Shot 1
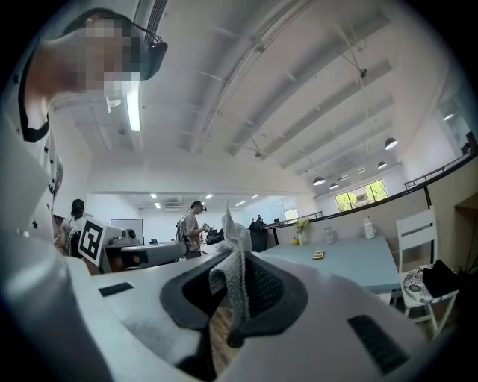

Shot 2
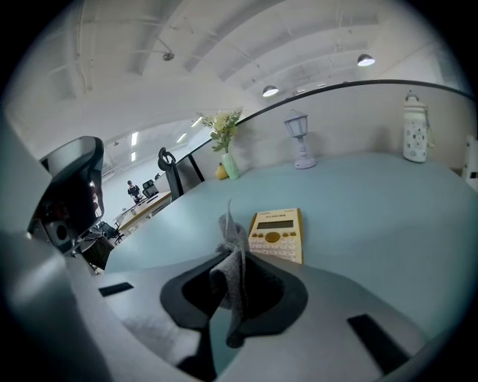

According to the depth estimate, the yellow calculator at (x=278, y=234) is 14 centimetres from the camera.
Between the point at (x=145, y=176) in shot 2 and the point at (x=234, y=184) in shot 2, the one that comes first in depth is the point at (x=234, y=184) in shot 2.
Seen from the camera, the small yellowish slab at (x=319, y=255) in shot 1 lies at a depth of 67 centimetres.
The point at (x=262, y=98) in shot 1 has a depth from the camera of 209 centimetres.
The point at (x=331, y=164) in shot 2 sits 28 centimetres from the camera.
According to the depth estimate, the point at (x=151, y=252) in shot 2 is 24 centimetres from the camera.
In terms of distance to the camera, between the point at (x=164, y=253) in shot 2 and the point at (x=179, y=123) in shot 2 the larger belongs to the point at (x=179, y=123) in shot 2.
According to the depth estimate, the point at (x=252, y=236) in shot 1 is 176 centimetres from the camera.
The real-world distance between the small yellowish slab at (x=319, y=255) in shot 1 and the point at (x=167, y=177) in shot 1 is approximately 308 centimetres.
